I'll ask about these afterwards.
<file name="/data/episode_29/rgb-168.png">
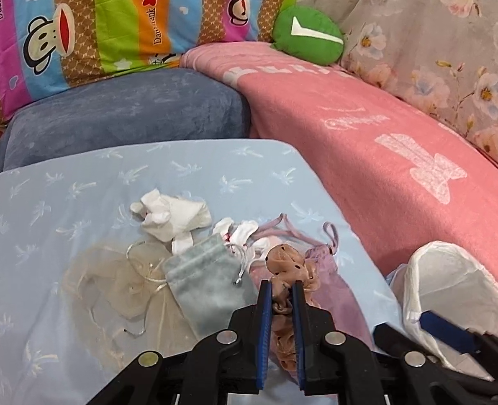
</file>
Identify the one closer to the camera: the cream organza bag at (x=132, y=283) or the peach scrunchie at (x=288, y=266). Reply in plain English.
Of the cream organza bag at (x=132, y=283) and the peach scrunchie at (x=288, y=266), the one in front from the camera's view is the peach scrunchie.
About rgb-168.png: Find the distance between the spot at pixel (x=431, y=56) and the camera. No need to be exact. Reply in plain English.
Seen from the camera, the spot at pixel (x=431, y=56) lies at a depth of 713 mm.
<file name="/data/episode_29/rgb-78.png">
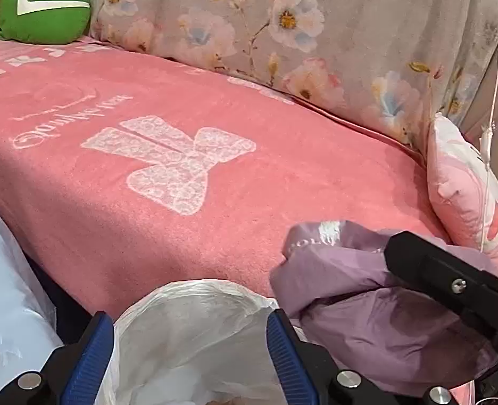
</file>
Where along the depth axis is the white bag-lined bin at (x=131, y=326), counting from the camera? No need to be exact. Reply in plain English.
The white bag-lined bin at (x=131, y=326) appears at a camera distance of 290 mm.
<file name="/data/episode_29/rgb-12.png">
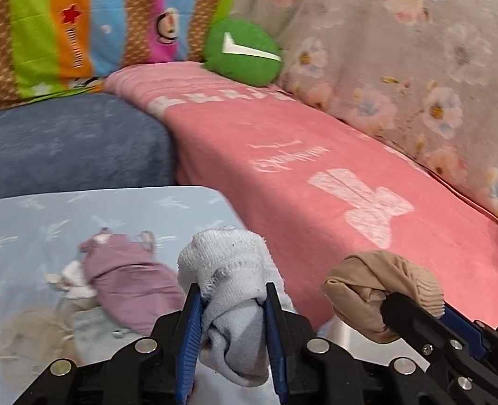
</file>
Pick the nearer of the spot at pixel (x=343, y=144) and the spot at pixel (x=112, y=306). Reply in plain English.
Of the spot at pixel (x=112, y=306) and the spot at pixel (x=343, y=144), the one nearer the lens is the spot at pixel (x=112, y=306).
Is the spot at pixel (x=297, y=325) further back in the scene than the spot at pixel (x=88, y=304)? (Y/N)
N
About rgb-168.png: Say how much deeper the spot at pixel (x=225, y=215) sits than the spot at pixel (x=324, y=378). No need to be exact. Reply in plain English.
The spot at pixel (x=225, y=215) sits deeper in the scene than the spot at pixel (x=324, y=378), by 292 mm.
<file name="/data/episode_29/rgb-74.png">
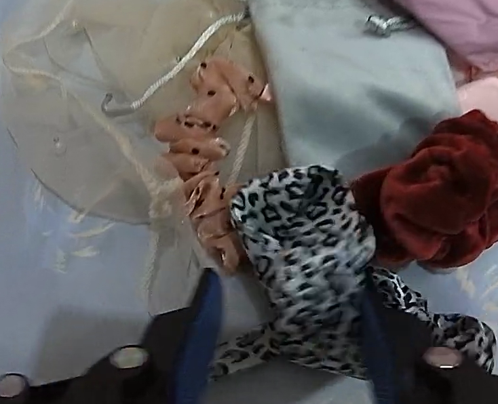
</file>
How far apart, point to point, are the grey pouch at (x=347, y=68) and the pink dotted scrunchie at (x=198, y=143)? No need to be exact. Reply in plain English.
As the crow flies, the grey pouch at (x=347, y=68) to the pink dotted scrunchie at (x=198, y=143) is 58 mm.
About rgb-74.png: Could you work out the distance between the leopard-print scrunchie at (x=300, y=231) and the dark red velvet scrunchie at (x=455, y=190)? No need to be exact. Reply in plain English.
Measured point to point, the leopard-print scrunchie at (x=300, y=231) and the dark red velvet scrunchie at (x=455, y=190) are 45 mm apart.
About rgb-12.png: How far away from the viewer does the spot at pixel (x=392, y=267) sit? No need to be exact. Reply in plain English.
The camera sees the spot at pixel (x=392, y=267) at a depth of 139 mm.
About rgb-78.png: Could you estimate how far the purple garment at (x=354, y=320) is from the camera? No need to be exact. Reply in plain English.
As far as I can tell, the purple garment at (x=354, y=320) is 139 mm from the camera.
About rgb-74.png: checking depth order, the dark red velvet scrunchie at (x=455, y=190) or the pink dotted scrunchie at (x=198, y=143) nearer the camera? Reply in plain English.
Comparing how far the dark red velvet scrunchie at (x=455, y=190) and the pink dotted scrunchie at (x=198, y=143) are from the camera, the nearer is the dark red velvet scrunchie.
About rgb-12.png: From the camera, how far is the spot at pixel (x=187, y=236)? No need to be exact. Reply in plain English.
The distance between the lens and the spot at pixel (x=187, y=236) is 442 mm.
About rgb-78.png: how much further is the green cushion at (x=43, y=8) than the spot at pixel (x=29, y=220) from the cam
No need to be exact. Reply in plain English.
Relative to the camera, the green cushion at (x=43, y=8) is deeper than the spot at pixel (x=29, y=220) by 366 mm.
